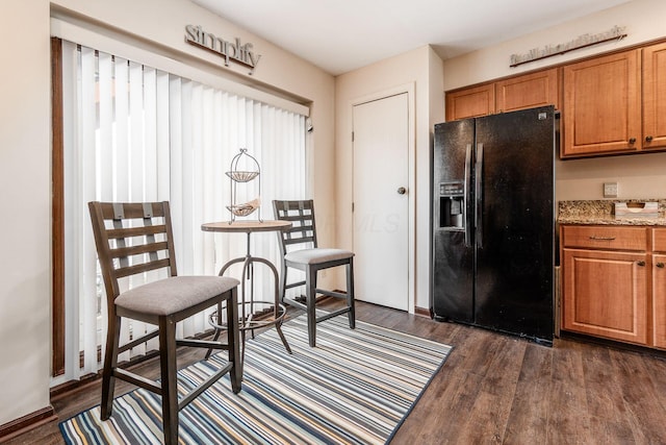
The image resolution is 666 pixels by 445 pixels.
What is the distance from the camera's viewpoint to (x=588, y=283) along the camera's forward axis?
2.31 metres

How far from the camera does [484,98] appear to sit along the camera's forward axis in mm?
2998

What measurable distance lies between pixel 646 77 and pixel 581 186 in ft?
2.79

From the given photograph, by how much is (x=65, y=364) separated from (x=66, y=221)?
31.7 inches

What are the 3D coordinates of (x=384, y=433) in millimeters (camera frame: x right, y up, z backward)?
(230, -939, -1409)

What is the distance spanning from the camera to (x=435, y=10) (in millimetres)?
2375

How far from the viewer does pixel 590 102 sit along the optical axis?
8.02ft

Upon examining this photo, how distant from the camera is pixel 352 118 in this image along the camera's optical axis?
344 centimetres

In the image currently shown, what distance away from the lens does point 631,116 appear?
7.52ft

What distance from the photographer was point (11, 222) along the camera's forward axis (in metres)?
1.45

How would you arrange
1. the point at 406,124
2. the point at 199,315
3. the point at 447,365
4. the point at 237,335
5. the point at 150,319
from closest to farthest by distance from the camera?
1. the point at 150,319
2. the point at 237,335
3. the point at 447,365
4. the point at 199,315
5. the point at 406,124

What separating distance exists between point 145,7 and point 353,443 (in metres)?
2.71

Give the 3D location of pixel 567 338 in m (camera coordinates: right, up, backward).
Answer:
(1.81, -0.89, -2.43)

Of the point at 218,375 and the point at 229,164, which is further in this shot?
the point at 229,164

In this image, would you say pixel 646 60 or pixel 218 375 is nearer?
pixel 218 375

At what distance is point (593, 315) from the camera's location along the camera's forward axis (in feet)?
7.54

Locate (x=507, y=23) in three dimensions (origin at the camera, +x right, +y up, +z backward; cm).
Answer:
(141, 161, -255)

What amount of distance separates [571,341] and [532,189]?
3.90 feet

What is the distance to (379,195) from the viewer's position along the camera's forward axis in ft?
10.7

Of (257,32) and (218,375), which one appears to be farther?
(257,32)

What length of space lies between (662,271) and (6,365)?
370 centimetres

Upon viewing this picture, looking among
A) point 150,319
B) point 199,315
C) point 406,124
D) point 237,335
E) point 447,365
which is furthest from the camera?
point 406,124

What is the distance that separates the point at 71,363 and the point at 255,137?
2.00 meters
